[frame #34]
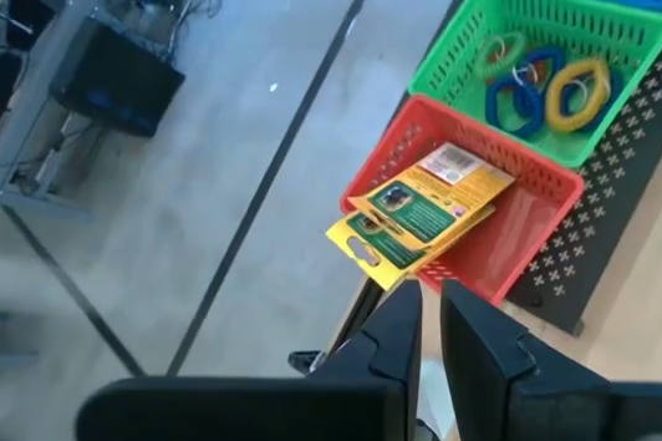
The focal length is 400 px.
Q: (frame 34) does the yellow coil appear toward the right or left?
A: right
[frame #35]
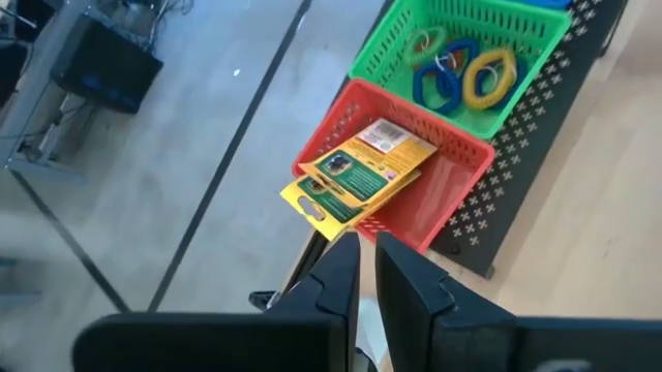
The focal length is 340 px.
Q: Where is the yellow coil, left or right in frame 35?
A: right
